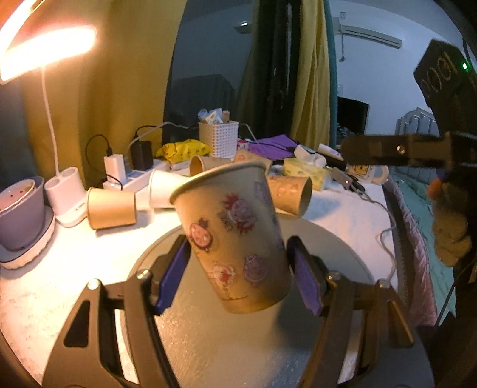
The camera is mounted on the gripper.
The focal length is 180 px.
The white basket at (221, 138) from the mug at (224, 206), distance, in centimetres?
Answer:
45.4 centimetres
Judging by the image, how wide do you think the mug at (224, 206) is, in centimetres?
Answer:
5.1 centimetres
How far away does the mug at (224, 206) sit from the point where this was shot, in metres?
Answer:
0.090 metres
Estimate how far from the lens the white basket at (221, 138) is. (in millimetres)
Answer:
511 millimetres
